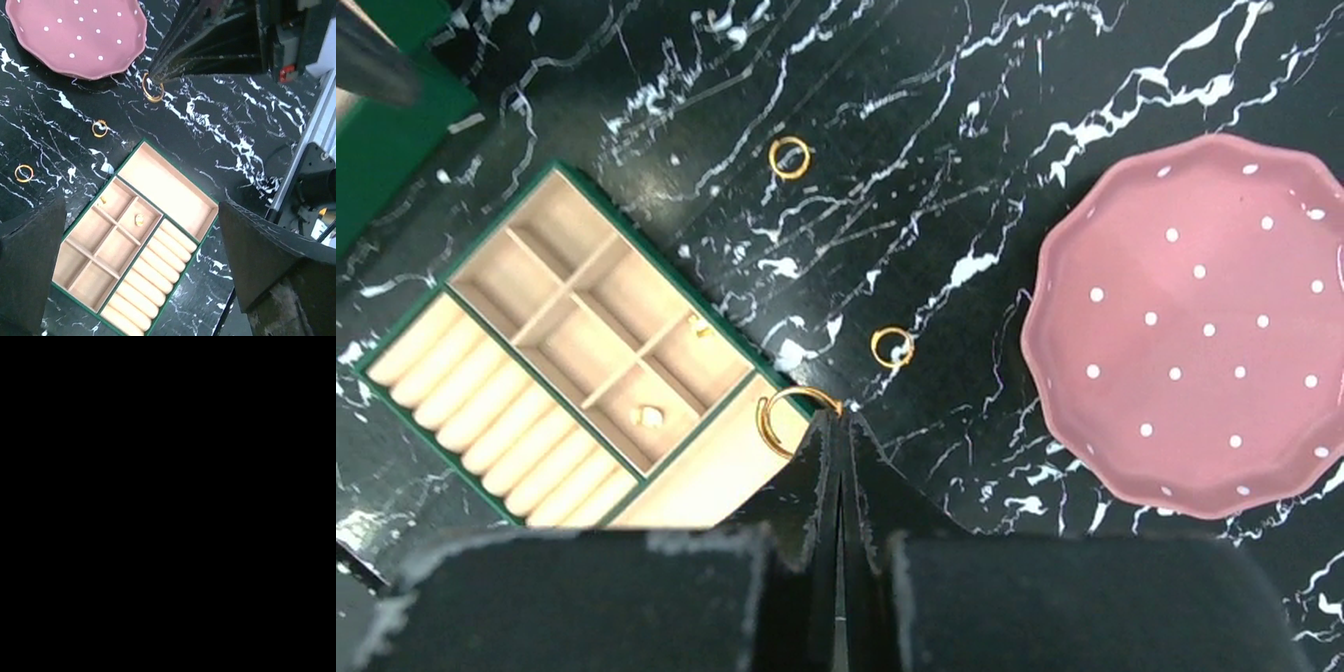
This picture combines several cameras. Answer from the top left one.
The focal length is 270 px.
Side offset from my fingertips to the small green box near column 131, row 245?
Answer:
Left by 1.8 cm.
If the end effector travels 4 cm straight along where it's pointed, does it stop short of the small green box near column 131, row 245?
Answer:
Yes.
